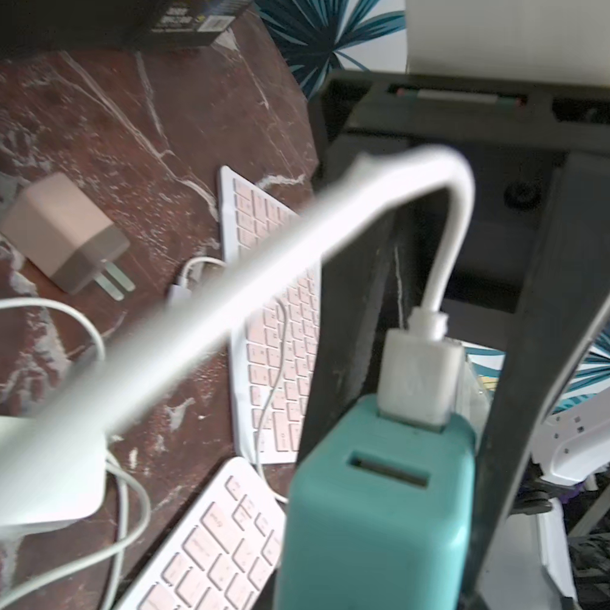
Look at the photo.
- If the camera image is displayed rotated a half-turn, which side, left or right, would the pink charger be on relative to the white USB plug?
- right
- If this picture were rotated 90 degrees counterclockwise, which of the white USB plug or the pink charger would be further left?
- the pink charger
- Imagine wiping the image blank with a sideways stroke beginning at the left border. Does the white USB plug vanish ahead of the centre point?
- no
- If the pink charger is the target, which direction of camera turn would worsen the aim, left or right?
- right
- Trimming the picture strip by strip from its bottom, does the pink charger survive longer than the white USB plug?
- yes
